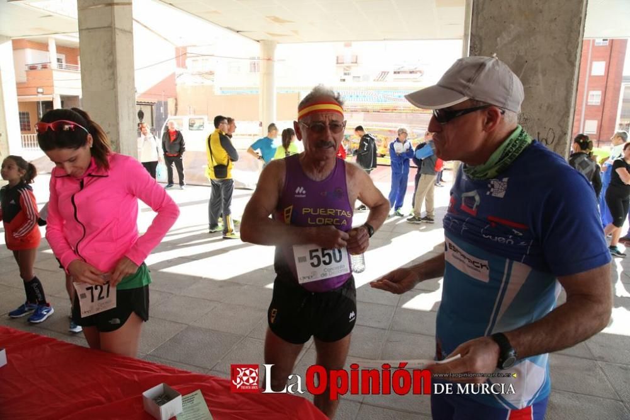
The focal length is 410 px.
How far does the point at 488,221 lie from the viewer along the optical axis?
1378 mm

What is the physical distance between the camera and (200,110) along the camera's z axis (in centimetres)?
3428

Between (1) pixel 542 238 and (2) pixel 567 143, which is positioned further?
(2) pixel 567 143

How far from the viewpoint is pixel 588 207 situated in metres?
1.15

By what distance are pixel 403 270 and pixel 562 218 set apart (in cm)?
83

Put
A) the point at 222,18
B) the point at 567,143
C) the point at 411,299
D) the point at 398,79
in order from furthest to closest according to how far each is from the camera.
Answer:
the point at 398,79
the point at 222,18
the point at 411,299
the point at 567,143

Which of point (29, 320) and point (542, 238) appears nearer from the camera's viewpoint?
point (542, 238)

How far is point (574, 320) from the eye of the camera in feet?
3.67

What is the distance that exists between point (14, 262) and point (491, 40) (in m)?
6.64

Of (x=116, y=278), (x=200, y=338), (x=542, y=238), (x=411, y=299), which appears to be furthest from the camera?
(x=411, y=299)

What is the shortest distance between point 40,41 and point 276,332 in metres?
37.2

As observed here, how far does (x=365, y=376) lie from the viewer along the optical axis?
5.60 ft

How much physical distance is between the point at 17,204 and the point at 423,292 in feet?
14.9

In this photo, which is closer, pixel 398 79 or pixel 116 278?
pixel 116 278

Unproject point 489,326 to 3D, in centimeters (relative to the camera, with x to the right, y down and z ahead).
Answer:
(60, 40, 141)

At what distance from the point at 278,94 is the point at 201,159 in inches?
446

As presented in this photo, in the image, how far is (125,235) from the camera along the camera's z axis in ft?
7.31

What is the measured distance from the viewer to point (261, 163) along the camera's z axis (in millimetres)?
12742

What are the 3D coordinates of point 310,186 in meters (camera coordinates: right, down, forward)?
(-0.02, -0.12, 2.15)

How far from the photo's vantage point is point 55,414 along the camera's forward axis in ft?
5.22

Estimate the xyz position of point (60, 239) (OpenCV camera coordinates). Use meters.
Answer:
(-1.38, 0.16, 2.21)

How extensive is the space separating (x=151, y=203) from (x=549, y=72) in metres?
2.86

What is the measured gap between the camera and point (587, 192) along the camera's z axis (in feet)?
3.87
